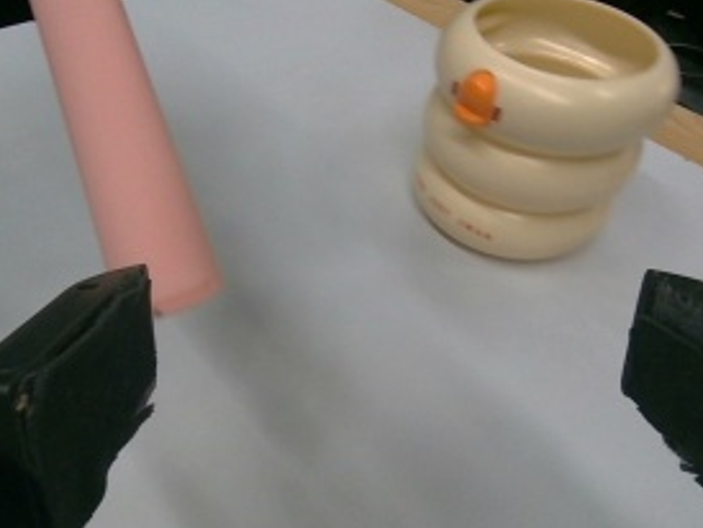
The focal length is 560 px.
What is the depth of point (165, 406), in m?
0.221
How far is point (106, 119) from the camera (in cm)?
15.9
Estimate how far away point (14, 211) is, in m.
0.290
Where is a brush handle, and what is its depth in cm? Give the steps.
Pixel: (142, 206)
Edge pixels: (72, 144), (159, 113)
Size in the image = √((159 - 72)² + (144 - 113)²) = 92 px
Real size ≈ 2.7 cm
Depth = focal length × real size / size in the image = 560 × 2.7 / 92 = 16.4 cm
